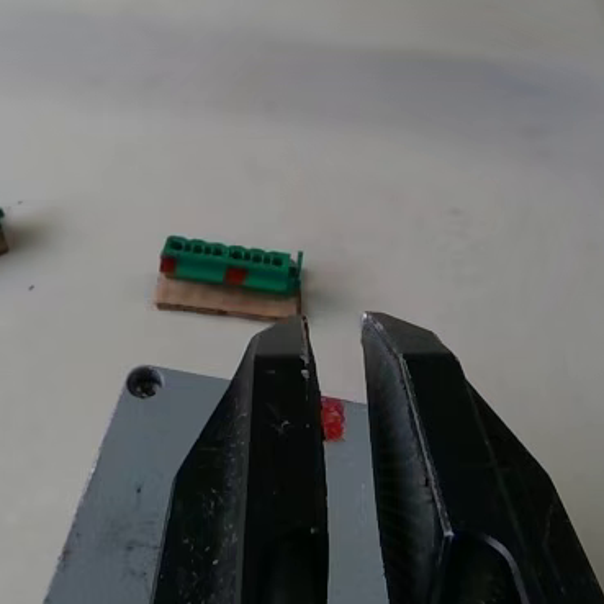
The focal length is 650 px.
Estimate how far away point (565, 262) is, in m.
0.25
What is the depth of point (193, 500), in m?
0.06
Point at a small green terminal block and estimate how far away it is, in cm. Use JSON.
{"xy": [189, 259], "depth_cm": 22.0}
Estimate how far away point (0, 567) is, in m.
0.17
